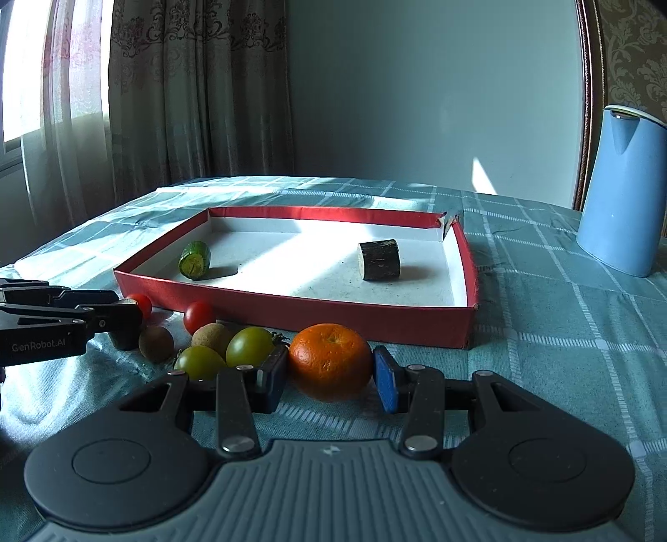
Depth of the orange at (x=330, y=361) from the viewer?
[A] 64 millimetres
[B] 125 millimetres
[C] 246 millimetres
B
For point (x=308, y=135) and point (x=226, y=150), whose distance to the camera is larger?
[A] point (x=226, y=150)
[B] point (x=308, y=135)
B
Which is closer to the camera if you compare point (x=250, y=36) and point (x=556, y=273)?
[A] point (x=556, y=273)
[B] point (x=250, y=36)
A
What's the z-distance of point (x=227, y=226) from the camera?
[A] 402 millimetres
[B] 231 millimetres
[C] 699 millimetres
A
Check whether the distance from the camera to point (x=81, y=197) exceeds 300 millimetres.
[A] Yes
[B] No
A
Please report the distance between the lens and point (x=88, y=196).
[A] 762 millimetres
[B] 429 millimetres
A
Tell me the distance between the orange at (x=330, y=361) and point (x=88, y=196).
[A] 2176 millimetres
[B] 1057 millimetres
B
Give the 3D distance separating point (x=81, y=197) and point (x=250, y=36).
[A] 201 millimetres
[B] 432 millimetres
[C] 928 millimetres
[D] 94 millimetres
C
